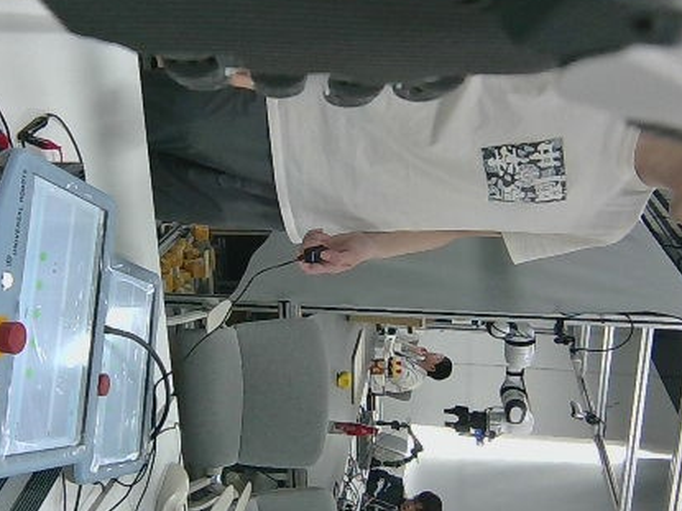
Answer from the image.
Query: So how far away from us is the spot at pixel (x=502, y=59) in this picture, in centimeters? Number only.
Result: 10.3
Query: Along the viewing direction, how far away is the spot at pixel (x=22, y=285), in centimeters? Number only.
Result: 67.8
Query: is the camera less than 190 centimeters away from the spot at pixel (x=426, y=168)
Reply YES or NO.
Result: YES
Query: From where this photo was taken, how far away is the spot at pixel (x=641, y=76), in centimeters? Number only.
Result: 9.2
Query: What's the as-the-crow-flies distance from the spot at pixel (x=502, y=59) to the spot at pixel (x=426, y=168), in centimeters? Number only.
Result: 105.5
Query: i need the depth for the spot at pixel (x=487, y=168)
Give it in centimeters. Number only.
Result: 113.5
